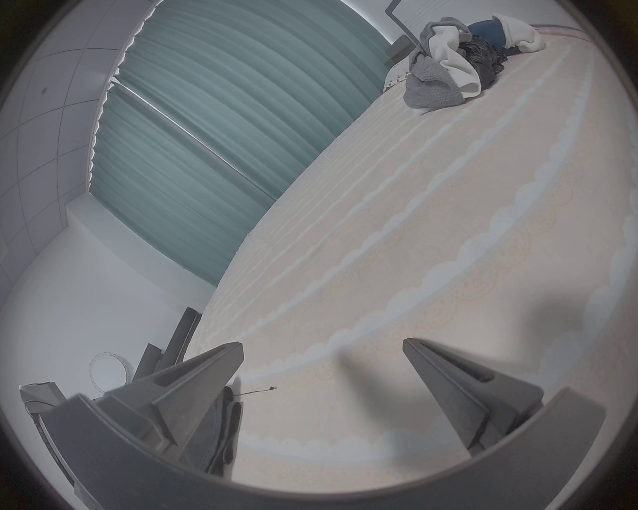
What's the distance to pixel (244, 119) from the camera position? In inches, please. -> 45.5 inches or so.
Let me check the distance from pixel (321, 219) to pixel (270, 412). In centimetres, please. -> I get 27.7 centimetres.
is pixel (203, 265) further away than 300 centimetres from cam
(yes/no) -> No
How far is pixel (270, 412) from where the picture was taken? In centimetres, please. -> Around 12.6 centimetres.
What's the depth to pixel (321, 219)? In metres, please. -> 0.302 metres, roughly.
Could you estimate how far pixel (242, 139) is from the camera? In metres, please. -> It's about 1.255 metres away.
